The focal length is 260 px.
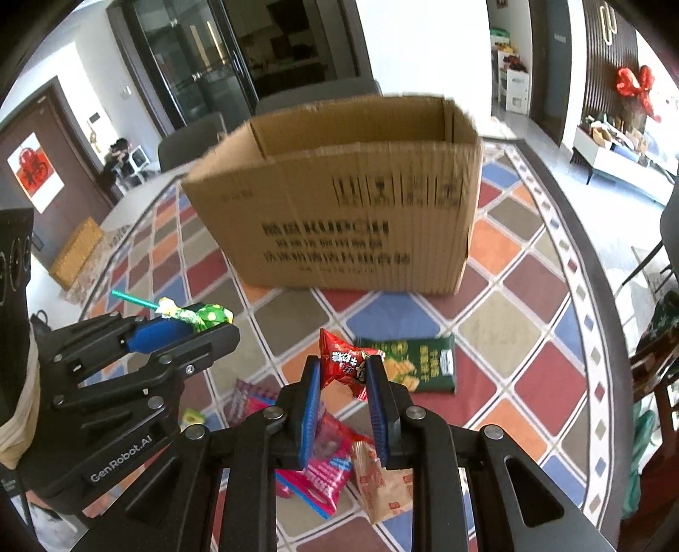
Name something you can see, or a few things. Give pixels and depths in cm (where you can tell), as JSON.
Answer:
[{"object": "round table", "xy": [531, 272], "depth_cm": 23.1}, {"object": "small yellow-green wrapper", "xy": [191, 418]}, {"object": "small red snack packet", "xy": [348, 365], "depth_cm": 11.1}, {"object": "dark green packet", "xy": [414, 365], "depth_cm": 19.9}, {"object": "pale brown wrapped snack", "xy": [382, 484], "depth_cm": 12.9}]

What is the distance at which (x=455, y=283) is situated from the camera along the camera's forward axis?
0.214 m

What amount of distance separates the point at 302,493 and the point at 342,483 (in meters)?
0.031

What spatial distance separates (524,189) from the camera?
30.4 cm

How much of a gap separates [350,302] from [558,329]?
21.6 centimetres

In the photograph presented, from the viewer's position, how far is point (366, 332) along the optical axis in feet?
0.778

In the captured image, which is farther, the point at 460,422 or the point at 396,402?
the point at 460,422

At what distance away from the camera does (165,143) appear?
0.737 metres

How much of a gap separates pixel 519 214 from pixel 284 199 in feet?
0.975

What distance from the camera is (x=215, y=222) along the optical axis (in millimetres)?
206

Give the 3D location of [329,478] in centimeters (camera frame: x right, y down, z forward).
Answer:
(-1.0, 12.4, 14.2)

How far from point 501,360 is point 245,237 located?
9.82 inches

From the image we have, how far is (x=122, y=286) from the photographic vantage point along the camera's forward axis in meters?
0.384

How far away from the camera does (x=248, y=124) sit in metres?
0.250

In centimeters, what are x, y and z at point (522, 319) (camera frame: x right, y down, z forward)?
(17.1, 2.6, 20.7)

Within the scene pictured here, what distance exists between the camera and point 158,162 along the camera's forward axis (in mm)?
1502

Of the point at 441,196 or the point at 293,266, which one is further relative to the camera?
the point at 293,266

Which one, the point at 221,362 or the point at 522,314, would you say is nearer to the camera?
the point at 522,314
